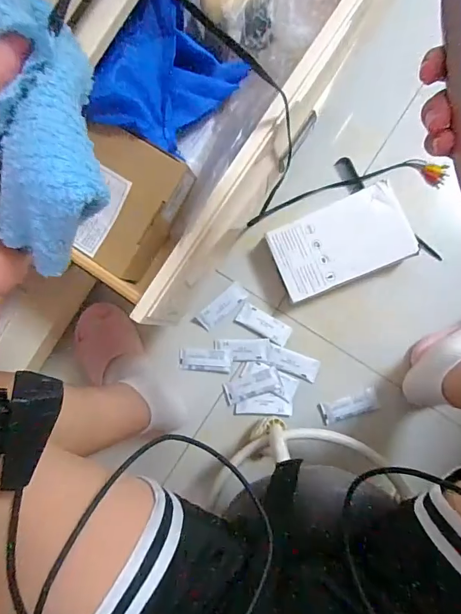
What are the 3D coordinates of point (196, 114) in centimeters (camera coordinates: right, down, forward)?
(-4.3, -24.3, 49.4)

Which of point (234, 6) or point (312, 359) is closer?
point (234, 6)

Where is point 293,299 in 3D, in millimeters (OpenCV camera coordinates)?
(99, -11, 625)

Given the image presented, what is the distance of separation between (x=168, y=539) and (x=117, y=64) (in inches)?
19.16

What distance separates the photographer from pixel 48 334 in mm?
624

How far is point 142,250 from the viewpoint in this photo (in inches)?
18.39

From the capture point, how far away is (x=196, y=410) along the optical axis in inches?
26.06

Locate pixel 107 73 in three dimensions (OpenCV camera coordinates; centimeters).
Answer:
(-13.8, -26.2, 43.5)

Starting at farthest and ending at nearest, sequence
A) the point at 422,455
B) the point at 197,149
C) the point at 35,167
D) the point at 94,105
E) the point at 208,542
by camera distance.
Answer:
the point at 422,455 > the point at 197,149 > the point at 94,105 > the point at 208,542 > the point at 35,167

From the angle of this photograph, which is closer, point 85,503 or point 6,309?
point 85,503

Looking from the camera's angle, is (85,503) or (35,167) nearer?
(35,167)

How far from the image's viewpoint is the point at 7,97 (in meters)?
0.158

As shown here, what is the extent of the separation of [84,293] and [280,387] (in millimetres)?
359

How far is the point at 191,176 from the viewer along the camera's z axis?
1.533 ft

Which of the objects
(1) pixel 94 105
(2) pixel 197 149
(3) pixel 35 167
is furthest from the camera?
(2) pixel 197 149

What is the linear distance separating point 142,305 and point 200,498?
395 millimetres

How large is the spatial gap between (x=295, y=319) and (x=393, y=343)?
0.157 m

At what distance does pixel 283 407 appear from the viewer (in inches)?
25.59

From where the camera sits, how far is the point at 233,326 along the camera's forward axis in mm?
669

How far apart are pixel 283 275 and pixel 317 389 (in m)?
0.195

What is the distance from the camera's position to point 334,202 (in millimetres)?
624

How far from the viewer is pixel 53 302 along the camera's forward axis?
2.065ft

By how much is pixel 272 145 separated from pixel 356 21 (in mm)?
162
